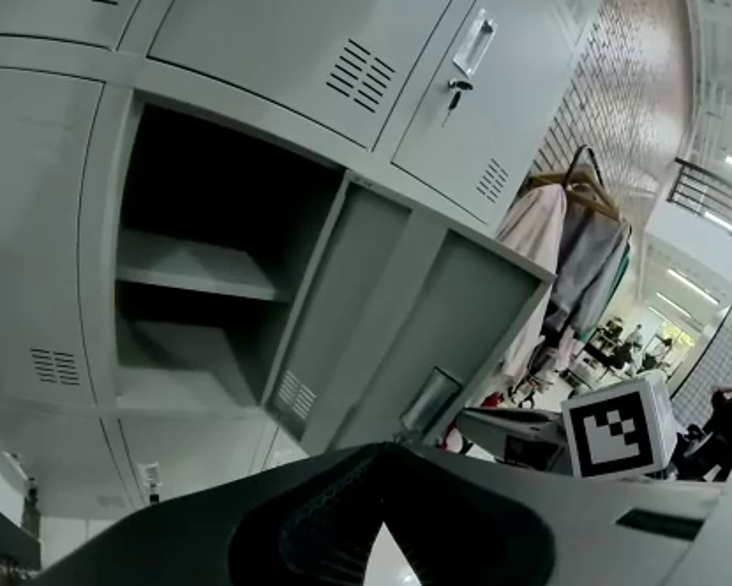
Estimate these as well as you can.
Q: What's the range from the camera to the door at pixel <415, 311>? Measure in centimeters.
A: Around 28 cm.
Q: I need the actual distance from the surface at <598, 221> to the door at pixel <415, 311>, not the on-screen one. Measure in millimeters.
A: Around 1244 mm.
